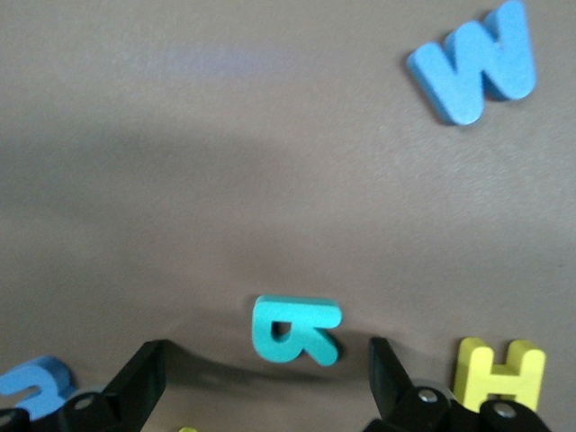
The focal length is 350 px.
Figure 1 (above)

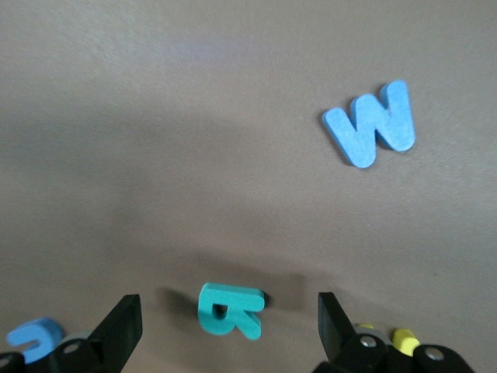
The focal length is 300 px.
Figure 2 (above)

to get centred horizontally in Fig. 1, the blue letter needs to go left.
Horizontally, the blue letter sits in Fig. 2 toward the right.
